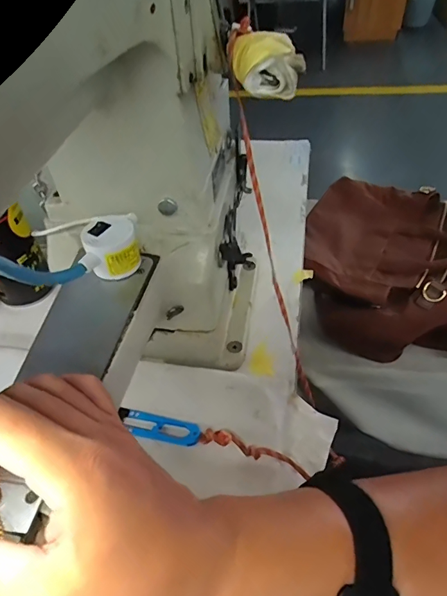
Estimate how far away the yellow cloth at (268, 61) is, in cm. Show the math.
Endpoints: (231, 65), (306, 65)
Actual size ≈ 4.5 cm
Apparent size = 306 - 231 = 75 px
Focal length ≈ 430 px
Distance = focal length · actual size / apparent size = 430 · 4.5 / 75 = 25.8 cm
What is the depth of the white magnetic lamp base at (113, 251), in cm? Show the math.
Endpoints: (110, 215), (110, 280)
Actual size ≈ 4.7 cm
Apparent size = 280 - 215 = 65 px
Distance = focal length · actual size / apparent size = 430 · 4.7 / 65 = 31.1 cm
